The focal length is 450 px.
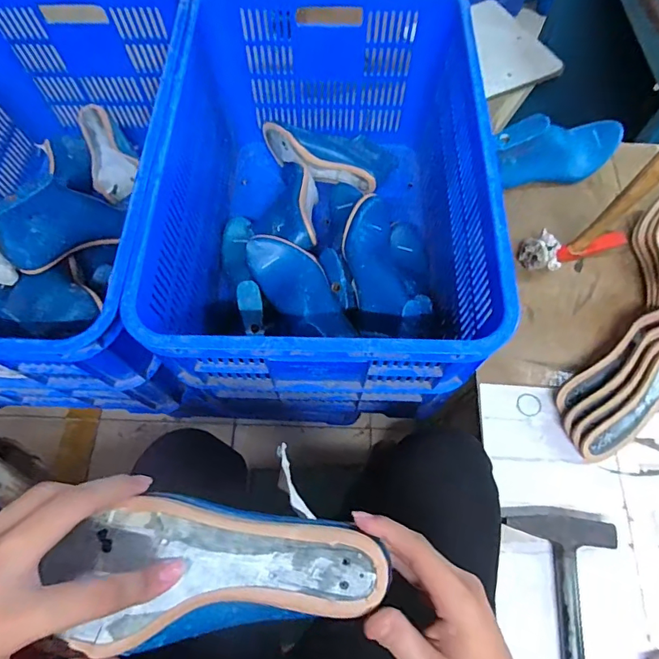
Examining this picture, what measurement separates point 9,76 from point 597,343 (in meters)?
1.090

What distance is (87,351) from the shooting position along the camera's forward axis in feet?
1.566

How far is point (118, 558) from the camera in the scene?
278 mm

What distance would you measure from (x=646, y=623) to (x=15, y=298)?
869 mm

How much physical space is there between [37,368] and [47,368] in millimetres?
12

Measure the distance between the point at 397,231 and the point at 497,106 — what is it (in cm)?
69.9

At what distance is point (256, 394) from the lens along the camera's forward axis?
25.77 inches

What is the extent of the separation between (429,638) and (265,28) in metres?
0.875

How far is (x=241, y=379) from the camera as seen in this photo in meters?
0.603

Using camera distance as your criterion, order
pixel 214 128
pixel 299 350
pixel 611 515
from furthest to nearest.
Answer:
1. pixel 214 128
2. pixel 611 515
3. pixel 299 350

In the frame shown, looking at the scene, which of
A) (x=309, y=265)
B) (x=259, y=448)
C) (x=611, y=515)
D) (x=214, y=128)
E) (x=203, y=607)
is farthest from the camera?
(x=259, y=448)

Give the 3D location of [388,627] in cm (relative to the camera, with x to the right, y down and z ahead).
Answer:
(3.7, 19.2, 29.0)

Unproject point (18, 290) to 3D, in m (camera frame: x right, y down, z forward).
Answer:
(-0.439, -0.054, 0.631)

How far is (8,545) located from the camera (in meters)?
0.230

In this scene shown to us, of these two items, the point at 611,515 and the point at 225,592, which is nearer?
the point at 225,592

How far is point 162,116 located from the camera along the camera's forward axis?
0.583 metres

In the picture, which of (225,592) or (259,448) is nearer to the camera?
(225,592)

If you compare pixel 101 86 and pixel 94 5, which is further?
pixel 101 86

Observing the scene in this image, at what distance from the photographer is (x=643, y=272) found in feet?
2.174

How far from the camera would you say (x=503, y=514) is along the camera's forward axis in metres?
0.520

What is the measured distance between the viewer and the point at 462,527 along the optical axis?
18.58 inches

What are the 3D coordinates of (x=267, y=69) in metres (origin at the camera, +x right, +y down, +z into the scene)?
(-0.116, -0.481, 0.836)

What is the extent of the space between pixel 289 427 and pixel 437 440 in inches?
34.04
